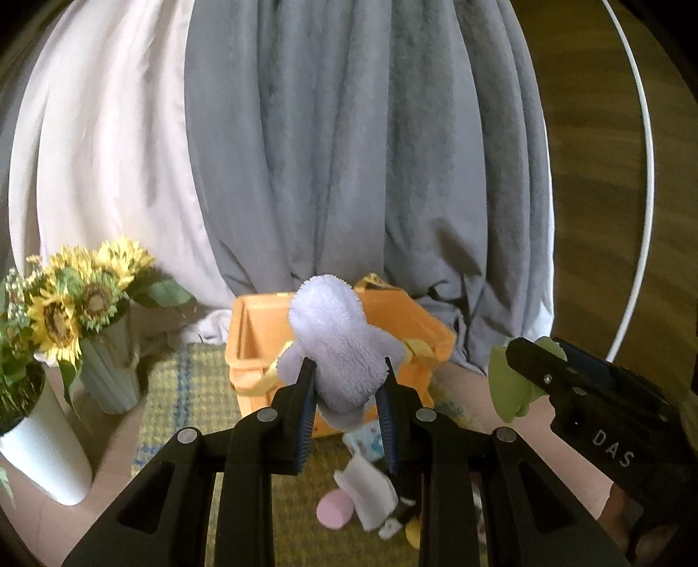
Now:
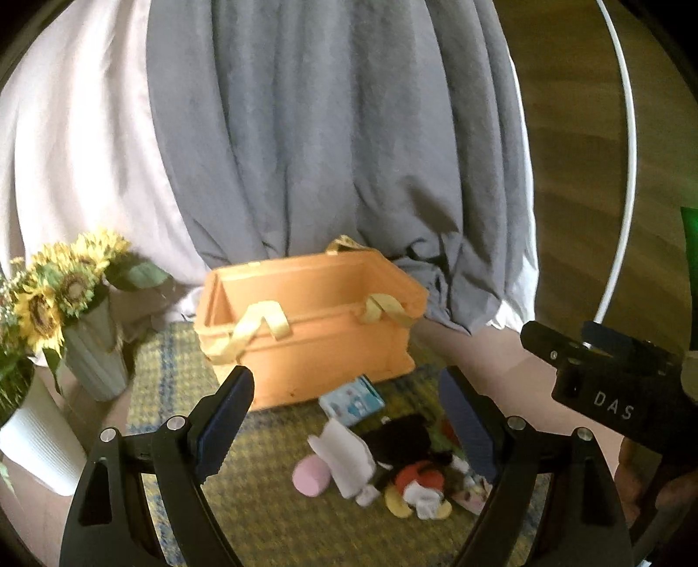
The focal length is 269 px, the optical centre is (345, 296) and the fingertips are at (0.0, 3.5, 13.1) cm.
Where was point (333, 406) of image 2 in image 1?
[357, 442]
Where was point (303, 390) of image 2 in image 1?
[327, 425]
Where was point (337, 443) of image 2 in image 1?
[361, 478]
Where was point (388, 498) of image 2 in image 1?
[409, 531]
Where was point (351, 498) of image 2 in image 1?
[372, 531]
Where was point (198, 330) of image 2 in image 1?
[230, 362]
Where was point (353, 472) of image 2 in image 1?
[376, 506]
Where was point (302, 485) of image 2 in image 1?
[325, 517]
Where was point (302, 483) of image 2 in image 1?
[325, 516]
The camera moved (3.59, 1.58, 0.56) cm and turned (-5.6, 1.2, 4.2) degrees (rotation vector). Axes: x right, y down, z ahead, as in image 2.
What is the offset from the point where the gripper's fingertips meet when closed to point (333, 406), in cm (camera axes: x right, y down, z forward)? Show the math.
Match in image 1: (357, 442)
Lens distortion: too large to triangulate
Depth ≈ 31.0 cm
Right of the camera ≈ -1.5 cm
Down from the camera ≈ 13.4 cm
Offset = (right, down, depth) - fingertips = (-1.5, 13.4, 31.0) - (0.0, 3.5, 13.1) = (-1.5, 9.9, 17.9) cm
Between the fingers? no
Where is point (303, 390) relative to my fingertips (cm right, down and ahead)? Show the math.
Match in image 1: (327, 425)
Lens distortion: small
Without the rotation = (327, 425) rotated by (5.6, -1.2, -4.2) degrees = (330, 395)
Shift in x = 330 - 303 = 27 px
Pixels from centre = 330 - 345 = -15 px
Depth = (focal length · move right - pixels from centre · move ahead) / shift = (269 · 3.59 - (-15) · 0.56) / 27 = (965.71 - (-8.4)) / 27 = 974.11 / 27 = 36.1 cm
Right of the camera ≈ -5.9 cm
Down from the camera ≈ 13.3 cm
Offset = (right, down, depth) - fingertips = (-5.9, 13.3, 36.1) - (0.0, 3.5, 13.1) = (-5.9, 9.8, 23.0) cm
Between the fingers? no
